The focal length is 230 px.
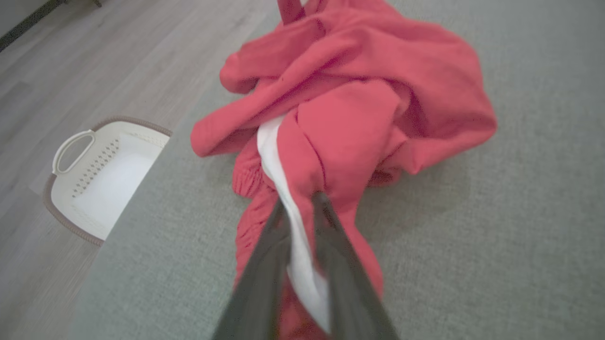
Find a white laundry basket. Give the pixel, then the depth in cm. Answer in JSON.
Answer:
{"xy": [101, 175], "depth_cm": 54.4}

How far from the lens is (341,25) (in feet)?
0.42

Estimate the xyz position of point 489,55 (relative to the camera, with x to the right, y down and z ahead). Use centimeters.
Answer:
(15.2, -10.1, 18.0)

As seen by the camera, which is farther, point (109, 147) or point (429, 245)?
point (109, 147)

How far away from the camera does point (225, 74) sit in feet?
0.53

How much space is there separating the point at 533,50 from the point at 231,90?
246mm

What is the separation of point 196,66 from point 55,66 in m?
0.71

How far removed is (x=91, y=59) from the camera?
3.021 feet

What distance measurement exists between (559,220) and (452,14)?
203 mm

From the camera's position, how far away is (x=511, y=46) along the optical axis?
7.18 inches

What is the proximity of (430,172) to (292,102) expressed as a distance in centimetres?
9.5

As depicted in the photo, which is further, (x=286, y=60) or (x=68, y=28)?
(x=68, y=28)

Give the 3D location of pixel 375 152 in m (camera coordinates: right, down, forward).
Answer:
(0.033, -0.012, 0.104)

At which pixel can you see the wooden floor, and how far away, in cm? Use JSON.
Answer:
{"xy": [71, 71], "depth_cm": 90.4}

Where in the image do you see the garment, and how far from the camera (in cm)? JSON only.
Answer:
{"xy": [359, 104], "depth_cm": 11.0}

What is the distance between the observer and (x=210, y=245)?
15.1 cm

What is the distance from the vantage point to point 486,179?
0.14 metres

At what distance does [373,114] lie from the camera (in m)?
0.11

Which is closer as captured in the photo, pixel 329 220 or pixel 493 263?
pixel 329 220

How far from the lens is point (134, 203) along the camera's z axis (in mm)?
180
